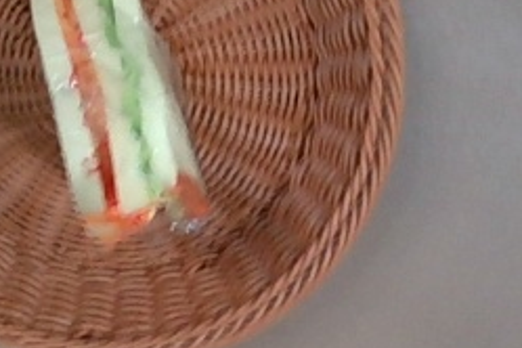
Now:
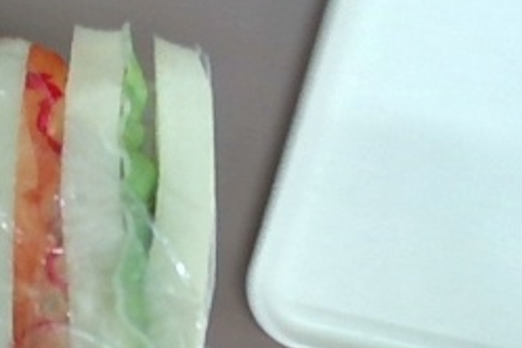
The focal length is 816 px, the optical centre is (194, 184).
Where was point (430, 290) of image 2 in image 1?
out of view
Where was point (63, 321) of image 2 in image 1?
out of view
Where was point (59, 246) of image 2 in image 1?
out of view
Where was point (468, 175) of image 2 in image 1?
out of view
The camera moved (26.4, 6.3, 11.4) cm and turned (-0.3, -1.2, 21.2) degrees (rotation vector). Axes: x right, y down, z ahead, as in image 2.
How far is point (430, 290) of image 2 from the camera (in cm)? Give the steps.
In image 1: out of view, so can't triangulate
Depth by eye ≈ 37.6 cm
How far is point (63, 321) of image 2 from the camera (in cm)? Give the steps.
In image 1: out of view, so can't triangulate
Depth by eye ≈ 12.4 cm
